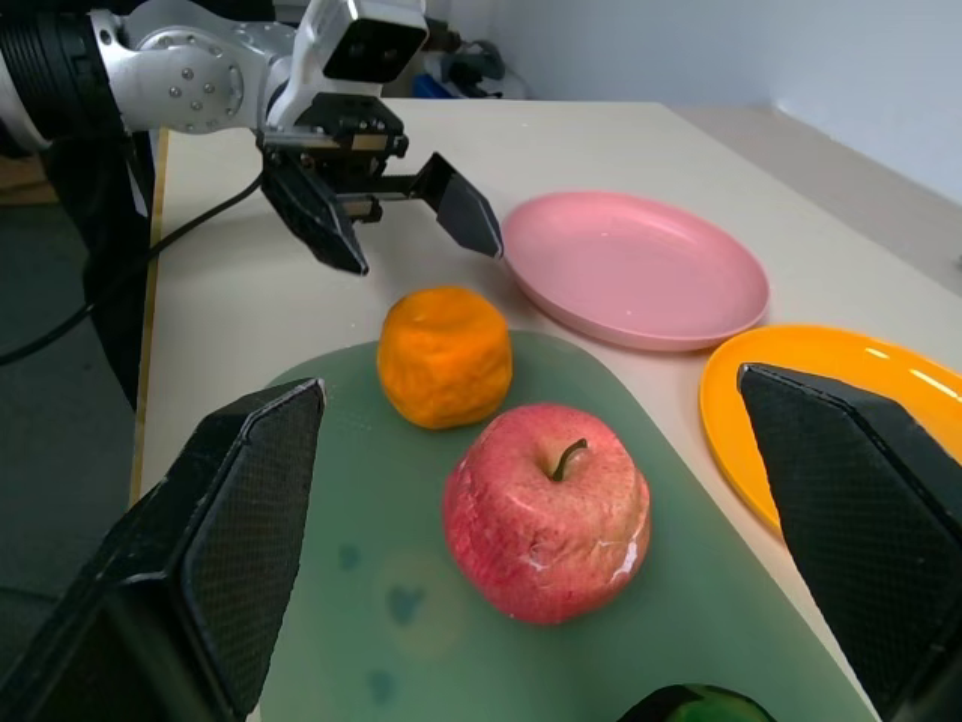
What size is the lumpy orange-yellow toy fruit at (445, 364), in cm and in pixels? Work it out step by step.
Actual size ≈ 6.7 cm
Endpoints: (432, 290), (456, 426)
Apparent size = √((456 - 432)² + (426 - 290)²) = 138 px
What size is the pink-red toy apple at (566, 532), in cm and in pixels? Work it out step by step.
Actual size ≈ 7.5 cm
Endpoints: (475, 441), (621, 587)
Apparent size = √((621 - 475)² + (587 - 441)²) = 206 px
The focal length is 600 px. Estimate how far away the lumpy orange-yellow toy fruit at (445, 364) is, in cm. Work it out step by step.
Distance = focal length · actual size / apparent size = 600 · 6.7 / 138 = 29.1 cm
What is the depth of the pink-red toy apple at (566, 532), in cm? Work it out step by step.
Distance = focal length · actual size / apparent size = 600 · 7.5 / 206 = 21.8 cm
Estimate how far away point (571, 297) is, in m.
0.40
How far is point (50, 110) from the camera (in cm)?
28.0
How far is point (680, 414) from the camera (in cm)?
33.4
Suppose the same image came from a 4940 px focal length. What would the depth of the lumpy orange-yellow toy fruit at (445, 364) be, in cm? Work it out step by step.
Distance = focal length · actual size / apparent size = 4940 · 6.7 / 138 = 239.8 cm
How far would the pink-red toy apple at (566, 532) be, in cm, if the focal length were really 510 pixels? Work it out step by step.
Distance = focal length · actual size / apparent size = 510 · 7.5 / 206 = 18.6 cm
